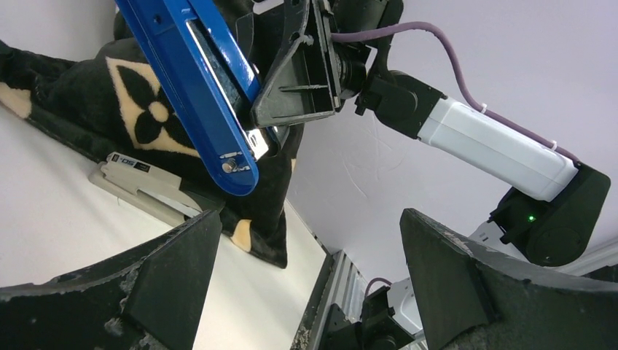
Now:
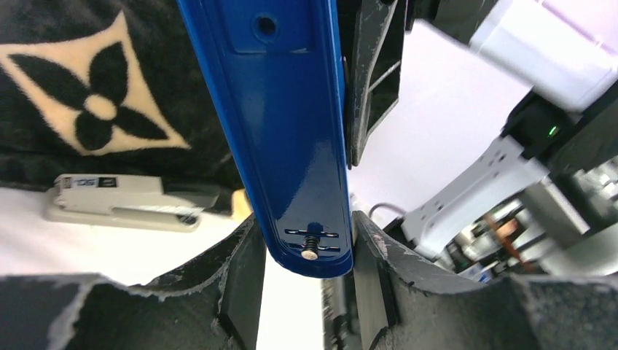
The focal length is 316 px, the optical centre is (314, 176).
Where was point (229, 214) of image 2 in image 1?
[229, 235]
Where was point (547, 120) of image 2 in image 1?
[528, 208]
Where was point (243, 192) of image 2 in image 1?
[248, 221]
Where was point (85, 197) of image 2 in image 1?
[122, 172]
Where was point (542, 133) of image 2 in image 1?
[523, 219]
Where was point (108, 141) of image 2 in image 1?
[155, 138]
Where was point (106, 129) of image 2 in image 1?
[157, 128]
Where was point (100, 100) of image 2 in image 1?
[160, 107]
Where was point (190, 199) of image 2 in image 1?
[198, 202]
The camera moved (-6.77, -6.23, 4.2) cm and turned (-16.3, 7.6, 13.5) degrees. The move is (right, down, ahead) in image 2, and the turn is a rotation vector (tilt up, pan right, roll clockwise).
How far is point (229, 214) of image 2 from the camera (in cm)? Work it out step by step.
Match in image 1: (229, 235)
Lens distortion: small
Without the rotation = (229, 235) rotated by (16.3, -7.6, -13.5) degrees = (191, 169)
Disparity in y = 169 - 214 = -45 px
Pixels from centre = 169 - 176 = -7 px
Depth = (focal length × move down - pixels from centre × move ahead) / disparity = (316 × (-6.23) - (-7) × 4.2) / (-45) = (-1968.68 - (-29.4)) / (-45) = -1939.28 / (-45) = 43.1 cm
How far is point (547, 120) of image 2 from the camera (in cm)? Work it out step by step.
Match in image 1: (528, 208)
Lens distortion: small
Without the rotation = (528, 208) rotated by (16.3, -7.6, -13.5) degrees = (469, 75)
Disparity in x = 469 - 547 = -78 px
Pixels from centre = 469 - 314 = 155 px
Depth = (focal length × move right - pixels from centre × move ahead) / disparity = (316 × (-6.77) - 155 × 4.2) / (-78) = (-2139.32 - 651) / (-78) = -2790.32 / (-78) = 35.8 cm
